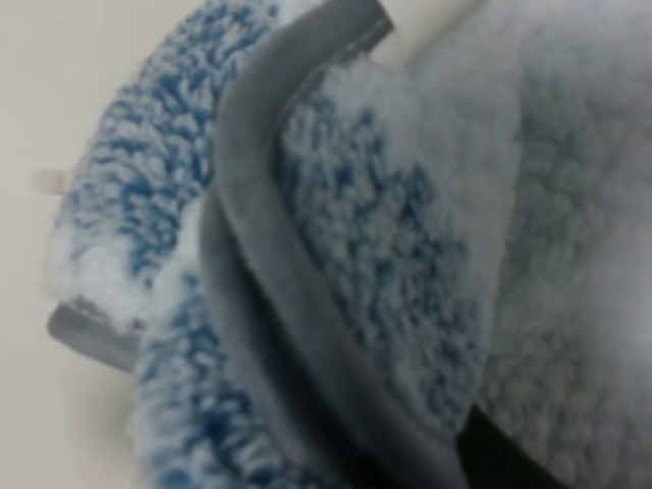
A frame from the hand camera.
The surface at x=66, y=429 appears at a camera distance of 14.7 centimetres.
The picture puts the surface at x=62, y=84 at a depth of 13.8 centimetres.
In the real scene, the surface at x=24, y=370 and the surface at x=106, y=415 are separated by 2.1 centimetres, point to point.
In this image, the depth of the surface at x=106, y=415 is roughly 14.9 centimetres.
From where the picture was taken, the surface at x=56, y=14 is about 13.7 centimetres away.
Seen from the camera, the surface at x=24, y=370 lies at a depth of 14.3 centimetres.
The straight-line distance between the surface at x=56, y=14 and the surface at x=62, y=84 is 1.5 centimetres.
